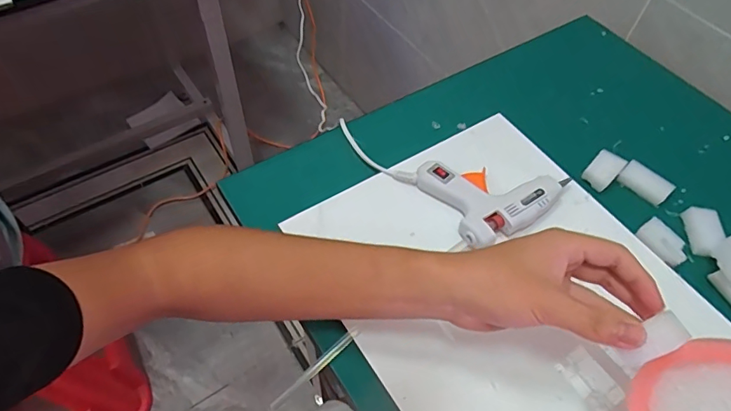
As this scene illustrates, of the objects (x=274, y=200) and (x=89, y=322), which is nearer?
(x=89, y=322)

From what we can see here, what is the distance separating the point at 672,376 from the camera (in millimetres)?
302

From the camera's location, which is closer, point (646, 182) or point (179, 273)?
point (179, 273)

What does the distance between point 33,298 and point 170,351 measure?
0.987 m

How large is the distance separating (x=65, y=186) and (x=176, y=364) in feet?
2.287

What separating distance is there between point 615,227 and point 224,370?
0.976 meters

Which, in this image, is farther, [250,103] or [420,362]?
[250,103]

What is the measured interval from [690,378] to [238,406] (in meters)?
1.016

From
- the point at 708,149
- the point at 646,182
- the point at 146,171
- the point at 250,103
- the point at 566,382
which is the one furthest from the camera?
the point at 250,103

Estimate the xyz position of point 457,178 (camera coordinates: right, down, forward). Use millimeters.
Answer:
(95, -28, 496)

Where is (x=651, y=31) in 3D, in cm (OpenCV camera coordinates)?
(41.6, -25.3, 70.1)

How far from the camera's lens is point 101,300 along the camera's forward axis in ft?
1.085

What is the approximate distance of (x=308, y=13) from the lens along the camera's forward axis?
144.1cm

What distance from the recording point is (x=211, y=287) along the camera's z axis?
34.9cm

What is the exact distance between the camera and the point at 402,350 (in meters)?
0.413

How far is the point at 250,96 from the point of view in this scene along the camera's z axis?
5.871 ft

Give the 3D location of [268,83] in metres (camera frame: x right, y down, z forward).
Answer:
(-0.358, -0.451, 1.778)

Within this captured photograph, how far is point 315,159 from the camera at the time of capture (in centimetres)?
55.4

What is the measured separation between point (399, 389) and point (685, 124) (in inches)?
19.48

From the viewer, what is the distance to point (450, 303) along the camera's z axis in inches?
12.36

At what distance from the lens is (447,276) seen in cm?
30.9

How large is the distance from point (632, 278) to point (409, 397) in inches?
7.59

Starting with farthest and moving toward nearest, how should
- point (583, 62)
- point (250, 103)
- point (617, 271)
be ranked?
point (250, 103), point (583, 62), point (617, 271)
